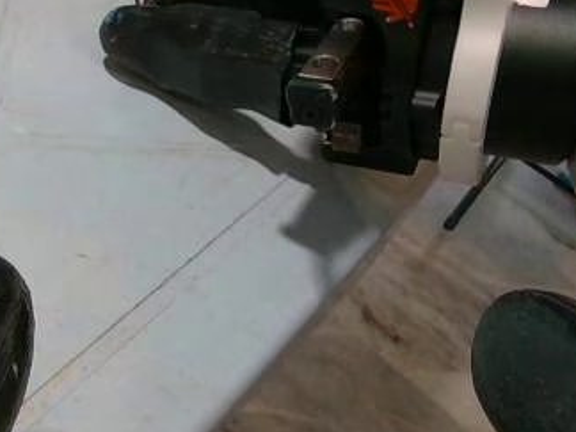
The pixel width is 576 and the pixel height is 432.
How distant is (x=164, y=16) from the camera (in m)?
0.216

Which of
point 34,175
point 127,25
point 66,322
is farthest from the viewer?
point 127,25

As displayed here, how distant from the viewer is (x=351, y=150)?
0.213 m

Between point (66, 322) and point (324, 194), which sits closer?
point (66, 322)

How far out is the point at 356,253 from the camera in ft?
0.667

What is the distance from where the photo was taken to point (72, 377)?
0.148 metres

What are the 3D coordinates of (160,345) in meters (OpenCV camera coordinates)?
(-0.029, 0.030, 0.162)

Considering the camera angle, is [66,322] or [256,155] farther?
[256,155]

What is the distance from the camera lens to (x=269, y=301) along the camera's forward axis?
0.596 feet

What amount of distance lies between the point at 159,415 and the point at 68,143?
0.278ft

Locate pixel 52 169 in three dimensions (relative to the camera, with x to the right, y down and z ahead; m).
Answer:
(-0.063, -0.012, 0.186)

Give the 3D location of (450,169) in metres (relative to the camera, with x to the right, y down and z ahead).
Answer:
(0.043, -0.012, 0.199)

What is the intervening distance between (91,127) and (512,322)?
142 mm

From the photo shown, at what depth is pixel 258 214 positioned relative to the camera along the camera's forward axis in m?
0.201

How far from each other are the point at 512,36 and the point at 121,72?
0.375 ft

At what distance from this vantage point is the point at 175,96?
0.224 metres

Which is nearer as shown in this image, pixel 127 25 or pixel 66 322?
pixel 66 322

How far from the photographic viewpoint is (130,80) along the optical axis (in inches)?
8.73

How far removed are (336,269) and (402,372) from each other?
894 millimetres

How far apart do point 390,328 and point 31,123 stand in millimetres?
951

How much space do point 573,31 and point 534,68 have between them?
11mm

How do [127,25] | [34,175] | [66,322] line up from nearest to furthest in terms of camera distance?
[66,322]
[34,175]
[127,25]

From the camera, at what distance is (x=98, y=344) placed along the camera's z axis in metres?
0.156
